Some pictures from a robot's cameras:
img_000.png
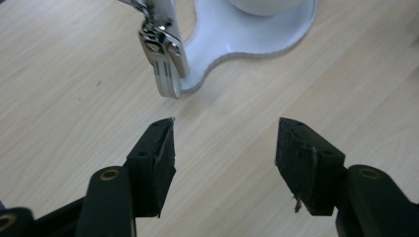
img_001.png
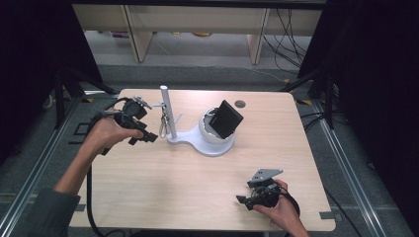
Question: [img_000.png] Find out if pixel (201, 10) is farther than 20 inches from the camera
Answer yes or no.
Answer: no

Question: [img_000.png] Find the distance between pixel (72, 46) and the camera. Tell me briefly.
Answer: The scene depth at pixel (72, 46) is 12 inches.

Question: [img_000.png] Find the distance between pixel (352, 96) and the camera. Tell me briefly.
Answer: From the lens, pixel (352, 96) is about 11 inches away.

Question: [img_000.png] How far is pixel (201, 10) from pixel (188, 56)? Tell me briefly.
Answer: The Euclidean distance from pixel (201, 10) to pixel (188, 56) measures 3 inches.

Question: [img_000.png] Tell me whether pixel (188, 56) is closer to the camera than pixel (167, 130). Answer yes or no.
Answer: no

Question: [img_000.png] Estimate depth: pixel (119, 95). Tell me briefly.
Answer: The distance from the camera to pixel (119, 95) is 12 inches.

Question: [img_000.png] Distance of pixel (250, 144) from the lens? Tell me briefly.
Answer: The camera is separated from pixel (250, 144) by 11 inches.

